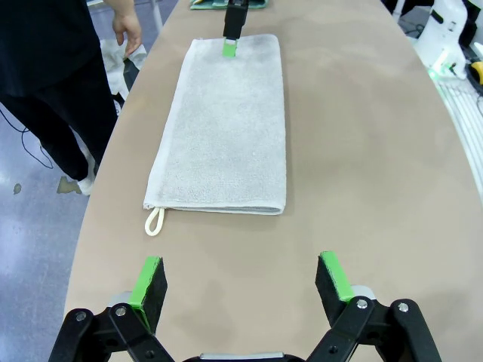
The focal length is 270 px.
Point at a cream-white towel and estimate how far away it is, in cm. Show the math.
Location: (226, 127)
Edge pixels: (162, 136), (285, 132)
Size in the image = sqrt((285 - 162)^2 + (136 - 132)^2) = 123 px
Actual size ≈ 17.8 cm
Distance from the camera = focal length * actual size / size in the image = 270 * 17.8 / 123 = 39.1 cm
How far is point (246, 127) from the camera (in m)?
0.390
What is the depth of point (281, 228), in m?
0.318
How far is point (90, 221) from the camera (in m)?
0.328
